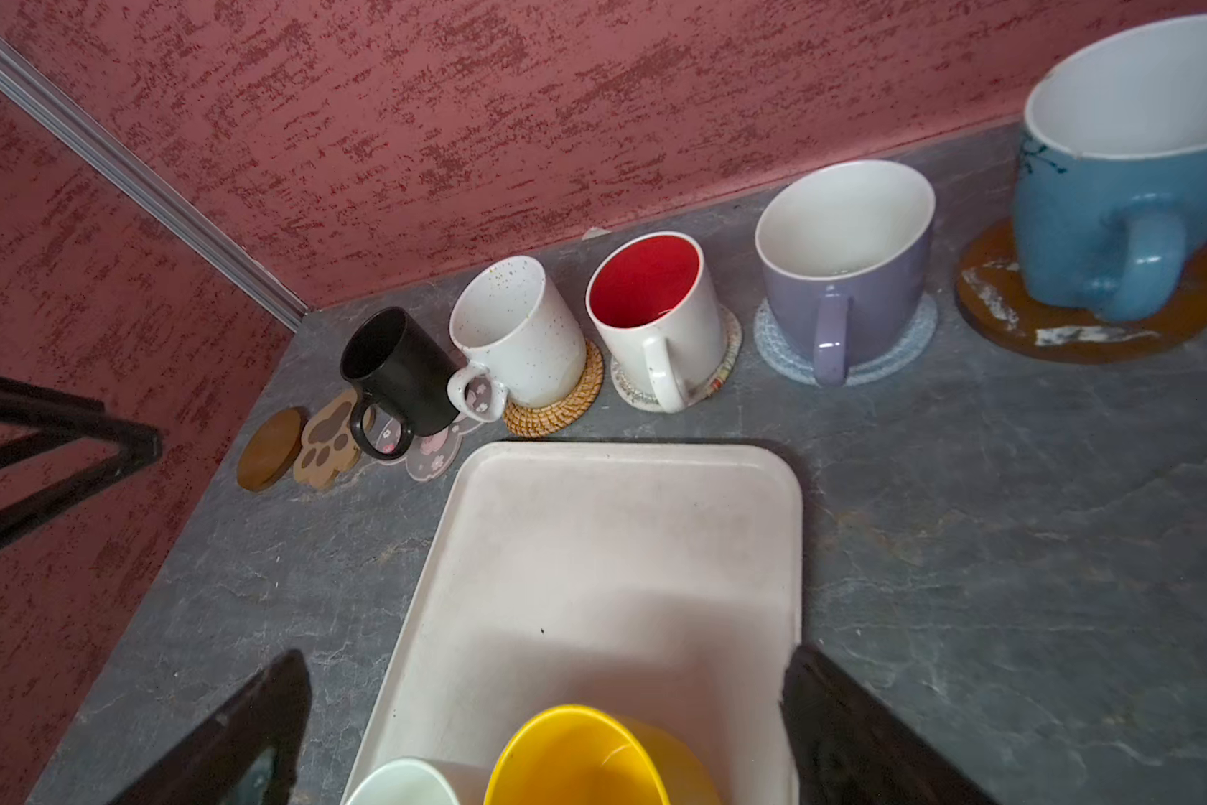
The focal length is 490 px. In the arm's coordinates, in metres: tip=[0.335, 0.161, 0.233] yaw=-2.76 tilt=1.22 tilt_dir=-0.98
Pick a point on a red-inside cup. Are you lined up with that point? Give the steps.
Red-inside cup: pixel (645, 279)
Spot straight below the gripper: (748, 773)
Offset right in the picture ≈ 0.015 m (as if seen from straight overhead; perspective puts the point's pixel left of the landing spot)
Offset up in the picture ≈ 0.284 m
Picture right, in the arm's axes = (cos(yaw), sin(yaw)) = (cos(-2.76), sin(-2.76)) = (-0.928, -0.372)
Picture up, in the arm's axes = (-sin(yaw), cos(yaw)) = (0.372, -0.928)
Move = offset right × picture right + offset up × picture up = 0.015 × (-0.928, -0.372) + 0.284 × (0.372, -0.928) = (0.092, -0.269) m
Goal = tip + move = (0.335, 0.161) + (0.092, -0.269) = (0.427, -0.108) m
Length of the move = √(0.092² + (-0.269)²) = 0.284 m
Lined up (within 0.02 m)? 0.284 ≥ 0.02, so no
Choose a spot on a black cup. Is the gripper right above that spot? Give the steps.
Black cup: pixel (397, 369)
Spot straight below the gripper: (748, 773)
Offset right in the picture ≈ -0.204 m
Offset up in the picture ≈ 0.275 m
Picture right, in the arm's axes = (cos(yaw), sin(yaw)) = (cos(-2.76), sin(-2.76)) = (-0.928, -0.372)
Picture up, in the arm's axes = (-sin(yaw), cos(yaw)) = (0.372, -0.928)
Move = offset right × picture right + offset up × picture up = -0.204 × (-0.928, -0.372) + 0.275 × (0.372, -0.928) = (0.292, -0.179) m
Goal = tip + move = (0.335, 0.161) + (0.292, -0.179) = (0.627, -0.018) m
Length of the move = √(0.292² + (-0.179)²) = 0.342 m
Lined up (within 0.02 m)? 0.342 ≥ 0.02, so no
